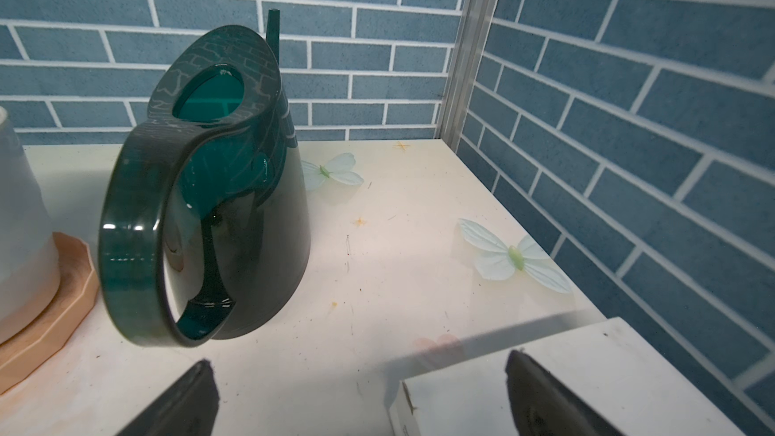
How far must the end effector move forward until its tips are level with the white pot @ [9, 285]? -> 2.9 in forward.
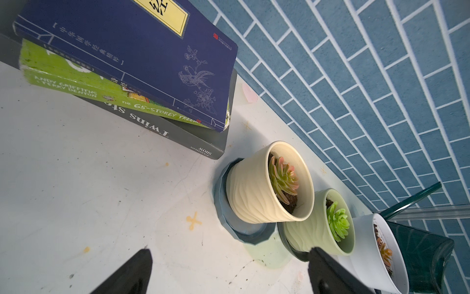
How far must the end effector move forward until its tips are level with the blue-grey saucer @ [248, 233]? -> 4.9 in forward.
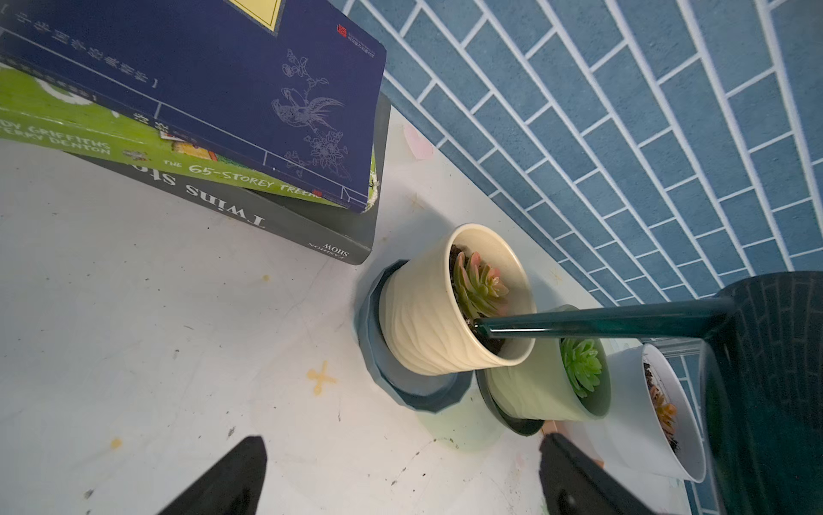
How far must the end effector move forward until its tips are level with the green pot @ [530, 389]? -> 5.3 in forward.
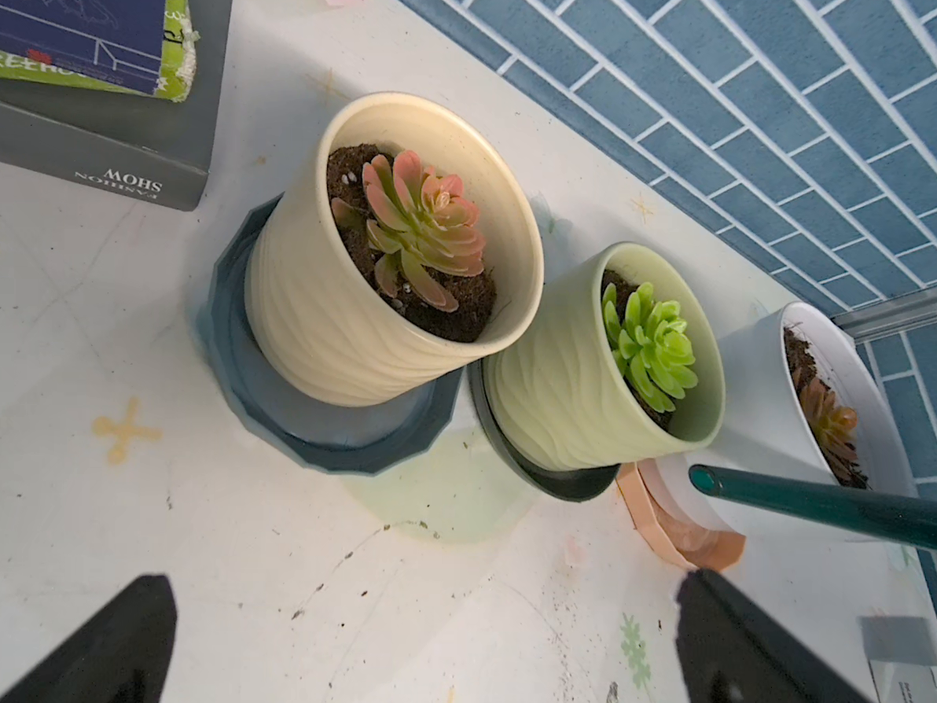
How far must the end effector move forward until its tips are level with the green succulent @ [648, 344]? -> 6.1 in forward.
